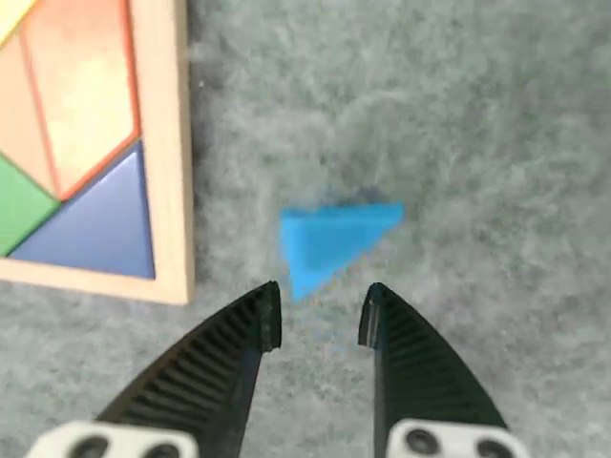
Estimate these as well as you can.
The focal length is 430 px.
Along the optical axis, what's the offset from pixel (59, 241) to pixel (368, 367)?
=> 3.3 centimetres
